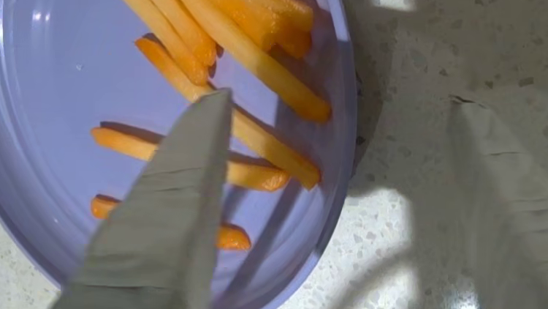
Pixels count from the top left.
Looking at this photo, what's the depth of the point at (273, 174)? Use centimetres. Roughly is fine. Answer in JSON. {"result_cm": 17}
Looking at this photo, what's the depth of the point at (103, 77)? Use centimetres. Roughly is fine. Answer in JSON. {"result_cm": 21}
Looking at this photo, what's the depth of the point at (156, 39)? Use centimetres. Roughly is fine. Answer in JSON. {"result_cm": 18}
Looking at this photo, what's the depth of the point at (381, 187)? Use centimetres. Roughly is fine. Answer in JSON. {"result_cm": 16}
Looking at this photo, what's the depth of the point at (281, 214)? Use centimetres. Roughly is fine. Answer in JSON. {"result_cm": 18}
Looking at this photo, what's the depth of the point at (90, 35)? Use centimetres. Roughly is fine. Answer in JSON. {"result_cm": 20}
